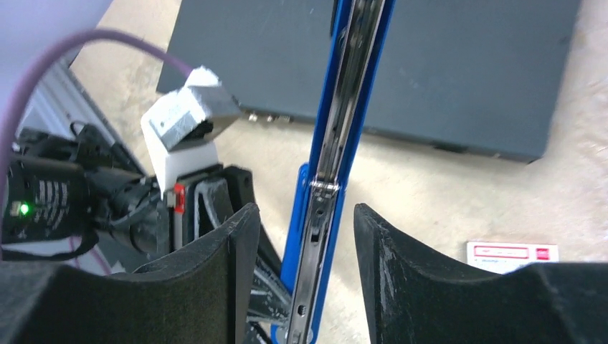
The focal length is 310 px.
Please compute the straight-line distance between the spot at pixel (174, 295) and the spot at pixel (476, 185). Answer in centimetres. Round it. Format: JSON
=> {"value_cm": 31}
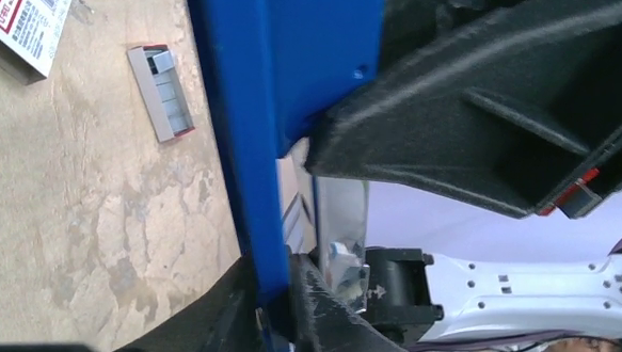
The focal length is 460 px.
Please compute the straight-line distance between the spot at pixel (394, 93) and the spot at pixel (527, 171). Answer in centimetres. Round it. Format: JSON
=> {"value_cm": 6}
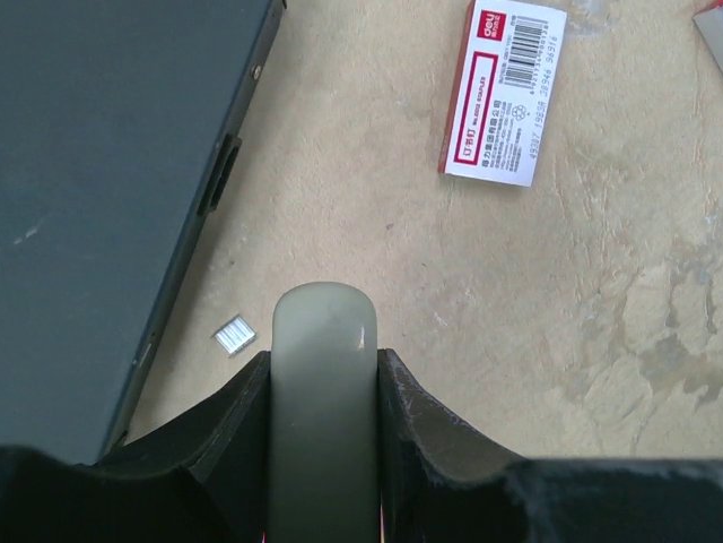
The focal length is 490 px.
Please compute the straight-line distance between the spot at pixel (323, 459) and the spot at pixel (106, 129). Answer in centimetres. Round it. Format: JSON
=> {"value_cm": 13}
